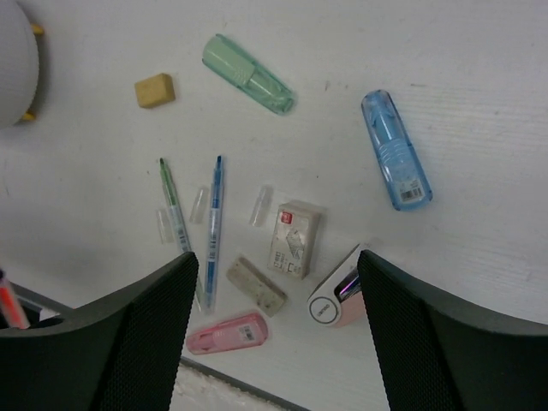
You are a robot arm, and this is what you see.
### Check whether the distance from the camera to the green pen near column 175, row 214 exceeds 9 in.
yes

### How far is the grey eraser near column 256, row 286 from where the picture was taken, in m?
around 0.281 m

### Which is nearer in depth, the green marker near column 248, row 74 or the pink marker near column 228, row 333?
the green marker

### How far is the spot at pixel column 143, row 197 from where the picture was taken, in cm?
around 32.5 cm

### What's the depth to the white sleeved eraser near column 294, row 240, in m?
around 0.257 m

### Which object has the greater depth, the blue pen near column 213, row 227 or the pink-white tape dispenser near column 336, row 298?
the blue pen

